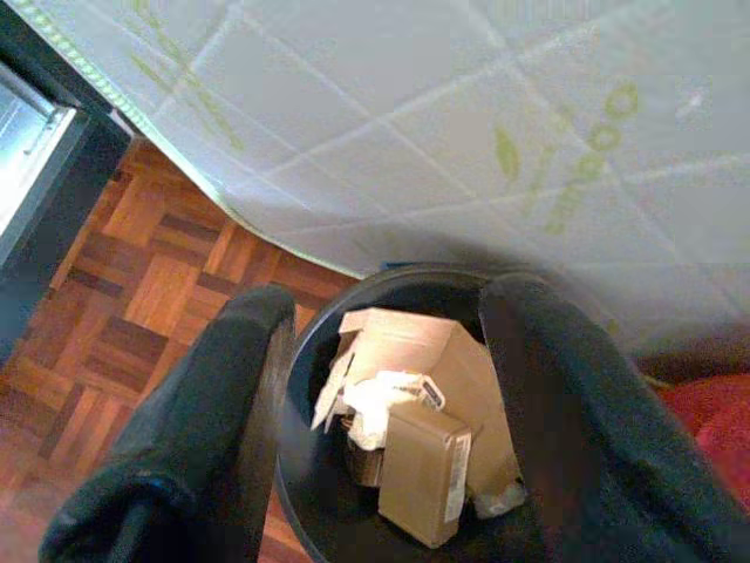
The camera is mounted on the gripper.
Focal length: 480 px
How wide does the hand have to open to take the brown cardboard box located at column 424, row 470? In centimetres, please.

around 8.6 cm

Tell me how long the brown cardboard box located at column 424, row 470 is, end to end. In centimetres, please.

around 12.7 cm

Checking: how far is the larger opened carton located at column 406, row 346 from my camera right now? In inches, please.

around 19.4 in

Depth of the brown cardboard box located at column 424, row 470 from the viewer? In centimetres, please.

around 48.2 cm

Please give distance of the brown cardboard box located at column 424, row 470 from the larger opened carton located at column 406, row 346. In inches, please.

around 5.0 in

